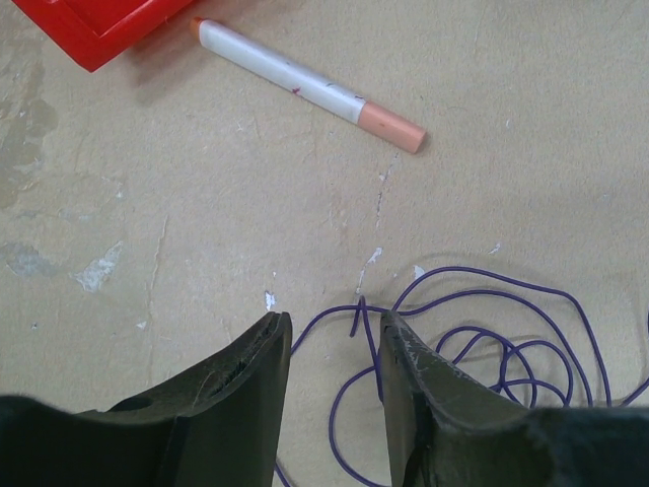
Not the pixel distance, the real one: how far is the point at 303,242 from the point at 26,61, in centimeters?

17.0 centimeters

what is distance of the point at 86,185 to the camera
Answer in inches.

8.8 inches

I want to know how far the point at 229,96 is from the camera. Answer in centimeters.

21.7 centimeters

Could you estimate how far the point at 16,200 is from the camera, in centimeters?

22.9 centimeters

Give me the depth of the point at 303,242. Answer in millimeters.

209 millimeters

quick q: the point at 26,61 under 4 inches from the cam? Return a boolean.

false

